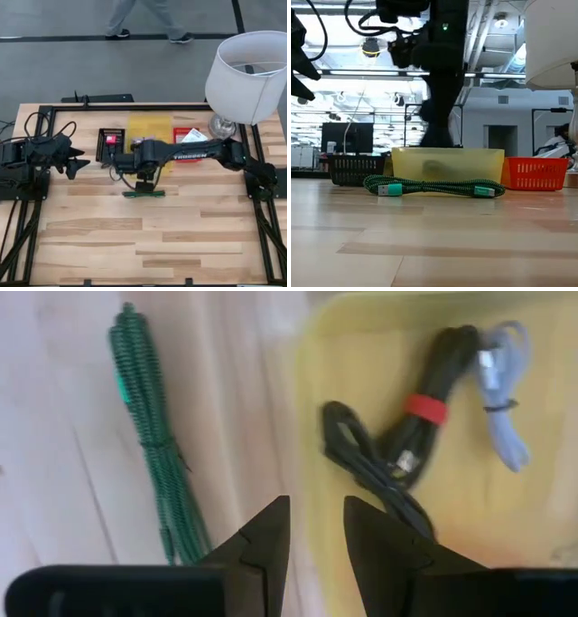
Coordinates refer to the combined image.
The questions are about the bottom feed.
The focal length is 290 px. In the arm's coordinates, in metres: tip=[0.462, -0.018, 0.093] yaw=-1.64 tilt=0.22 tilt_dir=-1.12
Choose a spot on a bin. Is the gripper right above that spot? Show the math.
Bin: at (470, 527)
Where the gripper would land: (276, 446)
Offset right in the image ≈ 0.170 m
Offset up in the image ≈ -0.078 m
Image right, in the arm's axes = (cos(yaw), sin(yaw)) = (cos(-1.64), sin(-1.64)) = (-0.069, -0.998)
Image up, in the arm's axes = (-sin(yaw), cos(yaw)) = (0.998, -0.069)
Move = offset right · image right + offset up · image up = 0.170 · (-0.069, -0.998) + (-0.078) · (0.998, -0.069) = (-0.090, -0.164) m
New position = tip + move = (0.462, -0.018) + (-0.090, -0.164) = (0.372, -0.182) m
Length of the move = √((-0.090)² + (-0.164)²) = 0.187 m
Lined up (within 0.02 m)? 0.187 ≥ 0.02, so no
